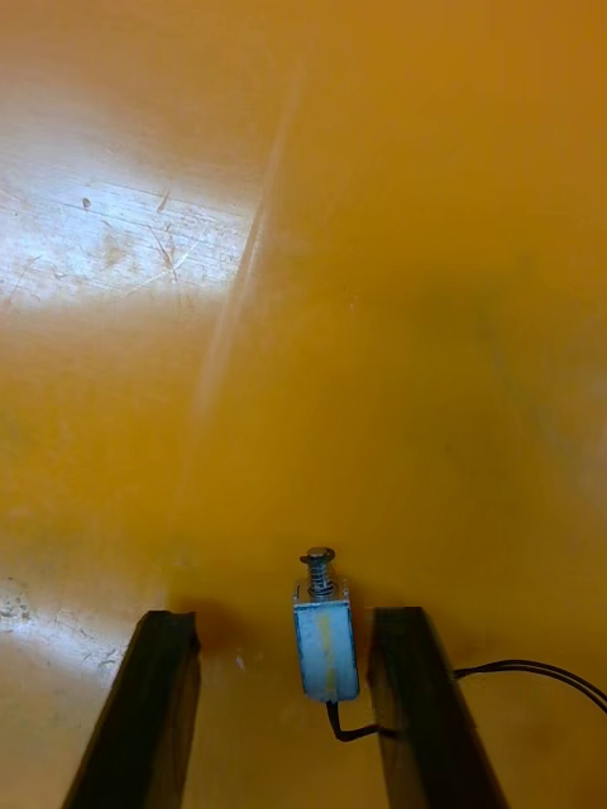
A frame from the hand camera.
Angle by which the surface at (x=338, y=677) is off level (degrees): 2
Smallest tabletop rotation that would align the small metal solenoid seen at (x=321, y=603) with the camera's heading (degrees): 6
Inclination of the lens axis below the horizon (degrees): 82
